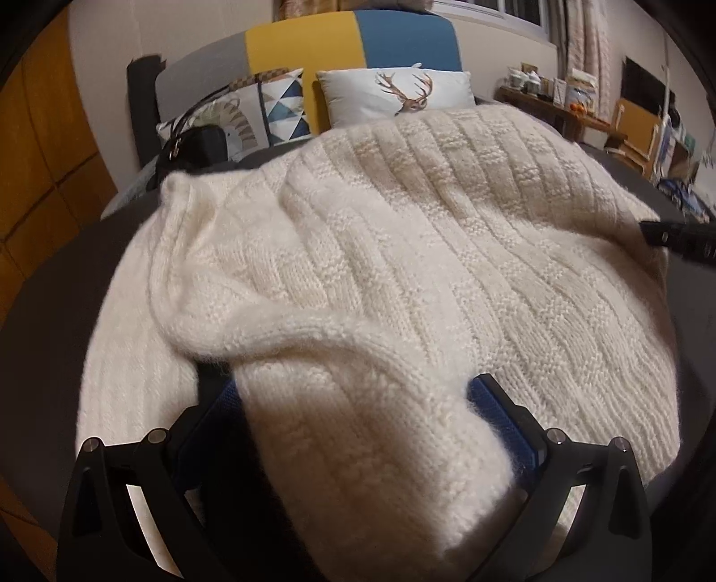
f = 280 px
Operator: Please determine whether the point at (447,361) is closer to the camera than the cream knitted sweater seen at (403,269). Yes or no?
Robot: yes
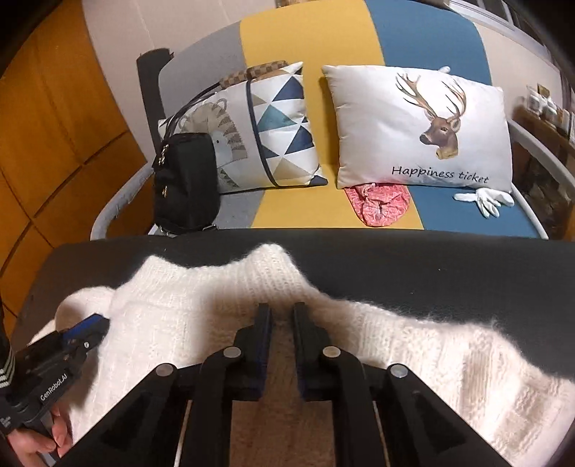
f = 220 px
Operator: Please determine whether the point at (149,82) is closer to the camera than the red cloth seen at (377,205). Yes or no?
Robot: no
